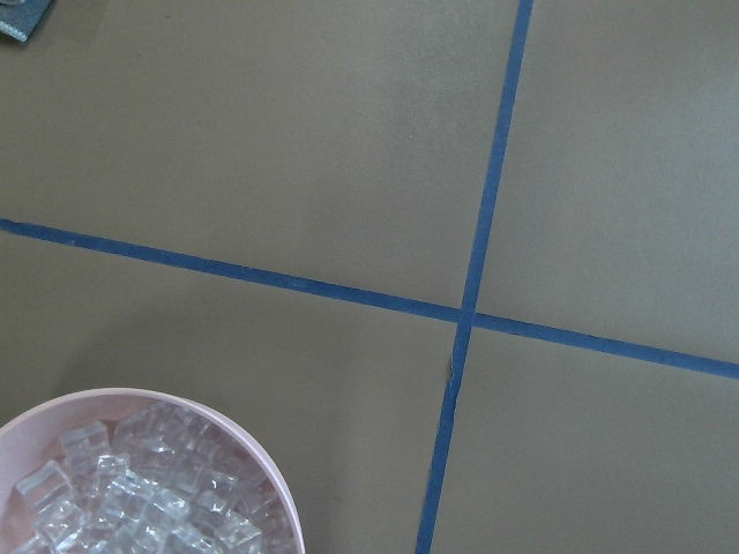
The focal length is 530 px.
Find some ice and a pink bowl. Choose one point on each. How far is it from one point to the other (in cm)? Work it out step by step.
Ice: pixel (47, 485), depth ≈ 32.3 cm
Pink bowl: pixel (29, 443), depth ≈ 30.7 cm
Gap across the image ≈ 3.0 cm
Depth gap = 32.3 - 30.7 = 1.6 cm
Distance = √(gap across the image² + depth gap²) = √(3.0² + 1.6²) = 3.4 cm
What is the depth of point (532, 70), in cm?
39.4
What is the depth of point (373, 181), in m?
0.389
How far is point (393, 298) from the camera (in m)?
0.380
